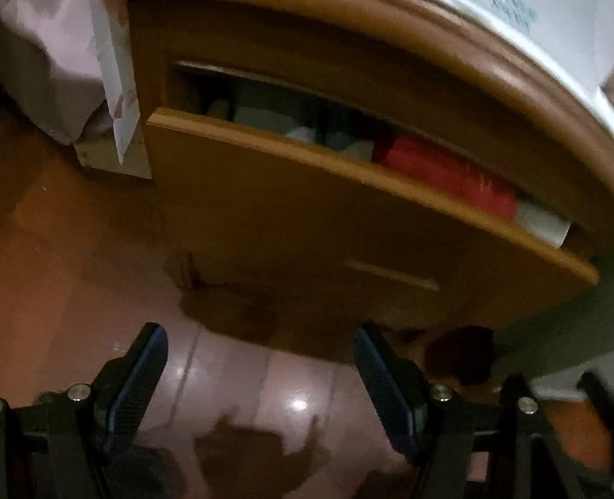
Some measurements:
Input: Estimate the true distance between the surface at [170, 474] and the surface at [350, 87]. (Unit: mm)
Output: 564 millimetres
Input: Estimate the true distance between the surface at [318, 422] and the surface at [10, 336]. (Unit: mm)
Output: 575 millimetres
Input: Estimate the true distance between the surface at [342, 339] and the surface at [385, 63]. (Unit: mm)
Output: 479 millimetres
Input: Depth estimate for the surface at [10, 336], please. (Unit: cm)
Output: 38.4 centimetres
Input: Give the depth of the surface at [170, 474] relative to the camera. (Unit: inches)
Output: 15.4 inches
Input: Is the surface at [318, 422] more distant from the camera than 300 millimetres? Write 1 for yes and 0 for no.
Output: 1
